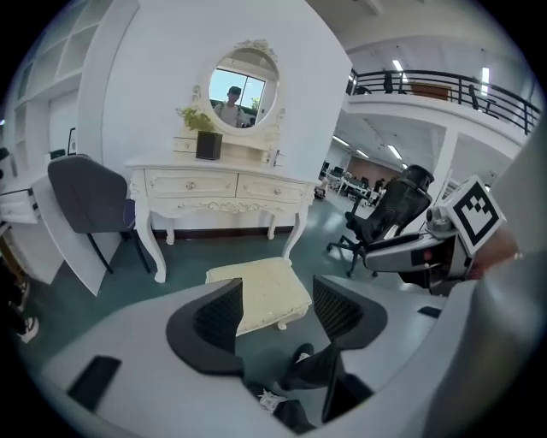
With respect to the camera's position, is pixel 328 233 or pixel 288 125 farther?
pixel 328 233

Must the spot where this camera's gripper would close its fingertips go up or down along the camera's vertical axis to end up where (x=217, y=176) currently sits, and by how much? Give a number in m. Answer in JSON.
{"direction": "up", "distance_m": 0.234}

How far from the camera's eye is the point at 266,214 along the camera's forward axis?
1.280 m

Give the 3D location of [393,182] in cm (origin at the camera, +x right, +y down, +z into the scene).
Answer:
(91.4, -28.4, 78.7)

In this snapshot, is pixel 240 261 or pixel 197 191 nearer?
pixel 197 191

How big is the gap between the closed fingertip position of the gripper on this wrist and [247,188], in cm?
55.2

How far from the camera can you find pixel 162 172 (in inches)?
15.36

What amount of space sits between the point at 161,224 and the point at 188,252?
32.7cm

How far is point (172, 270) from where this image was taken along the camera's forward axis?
744mm

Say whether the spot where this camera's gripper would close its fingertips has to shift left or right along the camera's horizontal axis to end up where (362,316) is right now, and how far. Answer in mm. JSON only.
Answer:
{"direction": "right", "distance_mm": 31}

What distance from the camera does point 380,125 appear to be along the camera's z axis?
91.72 inches

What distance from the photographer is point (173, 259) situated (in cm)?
81.7

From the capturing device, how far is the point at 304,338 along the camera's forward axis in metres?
0.609

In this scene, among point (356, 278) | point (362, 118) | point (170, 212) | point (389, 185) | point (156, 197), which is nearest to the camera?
point (156, 197)

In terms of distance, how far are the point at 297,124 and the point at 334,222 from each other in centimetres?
177.8

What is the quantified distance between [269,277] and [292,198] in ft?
1.418

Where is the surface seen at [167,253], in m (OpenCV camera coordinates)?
(-0.871, 0.277, 0.834)

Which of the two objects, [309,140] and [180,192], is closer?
[180,192]

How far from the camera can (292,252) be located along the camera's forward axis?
4.136ft

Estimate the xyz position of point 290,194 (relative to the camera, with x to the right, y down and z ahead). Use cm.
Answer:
(7.5, -13.3, 69.5)

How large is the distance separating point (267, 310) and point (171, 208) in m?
0.564

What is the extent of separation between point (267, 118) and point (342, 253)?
158.3 centimetres

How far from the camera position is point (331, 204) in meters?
3.107

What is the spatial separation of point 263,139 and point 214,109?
0.379m

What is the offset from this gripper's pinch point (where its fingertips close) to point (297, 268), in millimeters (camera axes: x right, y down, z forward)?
(175, 387, 994)

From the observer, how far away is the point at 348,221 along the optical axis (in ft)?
4.227

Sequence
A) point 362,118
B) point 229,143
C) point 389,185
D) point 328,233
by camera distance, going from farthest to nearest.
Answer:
1. point 362,118
2. point 328,233
3. point 389,185
4. point 229,143
